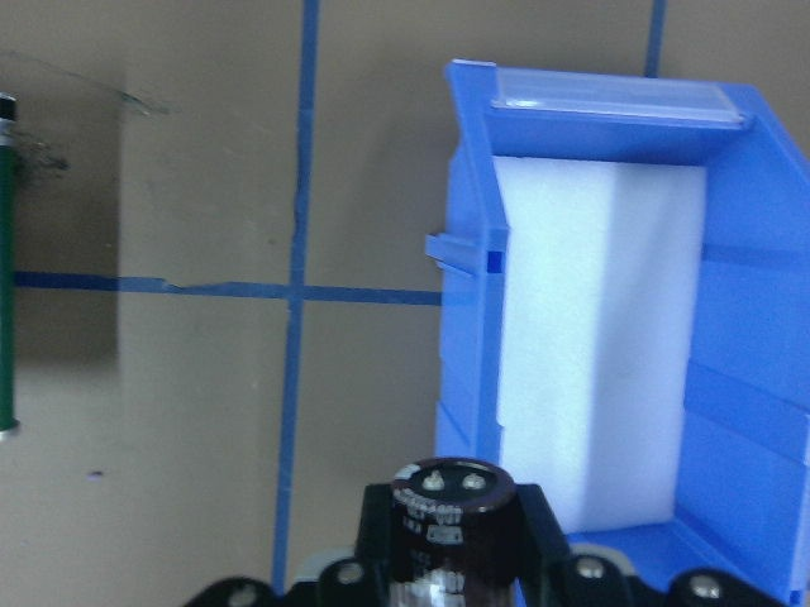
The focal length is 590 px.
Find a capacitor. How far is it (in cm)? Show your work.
Pixel: (457, 508)
Edge pixels: (391, 532), (519, 532)
Size in pixels = 519 - 391 = 128 px
Real size ≈ 2.9 cm
Distance = focal length * real size / size in pixels = 590 * 2.9 / 128 = 13.4 cm
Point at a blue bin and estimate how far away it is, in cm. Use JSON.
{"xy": [741, 519], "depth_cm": 37.6}
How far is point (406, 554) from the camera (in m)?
0.120
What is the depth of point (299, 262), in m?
0.390
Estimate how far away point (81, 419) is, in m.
0.382
